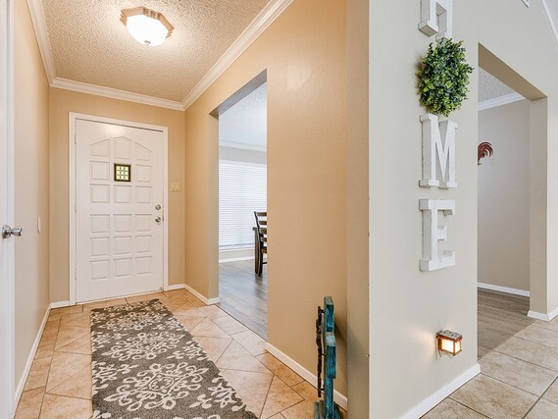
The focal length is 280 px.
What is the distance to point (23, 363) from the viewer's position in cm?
168

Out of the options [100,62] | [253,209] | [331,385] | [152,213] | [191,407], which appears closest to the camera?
[331,385]

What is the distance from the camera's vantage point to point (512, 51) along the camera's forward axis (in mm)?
2186

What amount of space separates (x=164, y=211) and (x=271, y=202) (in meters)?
2.13

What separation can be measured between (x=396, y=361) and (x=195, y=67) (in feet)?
9.85

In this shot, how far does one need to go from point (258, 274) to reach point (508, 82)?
12.1ft

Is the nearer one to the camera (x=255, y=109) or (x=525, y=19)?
(x=525, y=19)

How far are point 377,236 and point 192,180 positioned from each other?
9.34 ft

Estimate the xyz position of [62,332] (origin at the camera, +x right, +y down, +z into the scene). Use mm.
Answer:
(-1873, 1058, 2412)

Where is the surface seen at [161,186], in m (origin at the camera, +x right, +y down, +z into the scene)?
(-1.54, -0.29, 3.67)

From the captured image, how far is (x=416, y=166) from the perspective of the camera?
142cm

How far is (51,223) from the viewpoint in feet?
9.87

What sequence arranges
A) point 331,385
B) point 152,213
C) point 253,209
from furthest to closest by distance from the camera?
point 253,209, point 152,213, point 331,385

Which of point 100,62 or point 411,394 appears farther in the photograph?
point 100,62

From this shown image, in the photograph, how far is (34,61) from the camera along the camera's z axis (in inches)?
85.6

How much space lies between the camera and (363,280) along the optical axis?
1.22m

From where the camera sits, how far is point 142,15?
2.01m

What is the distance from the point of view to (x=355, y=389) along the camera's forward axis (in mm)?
1256

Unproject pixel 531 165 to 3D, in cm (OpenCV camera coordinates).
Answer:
(247, -43, 286)

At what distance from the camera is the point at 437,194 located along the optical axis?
1535mm

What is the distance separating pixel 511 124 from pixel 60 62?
5.20 metres

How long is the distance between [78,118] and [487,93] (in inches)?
195

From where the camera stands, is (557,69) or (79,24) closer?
(79,24)
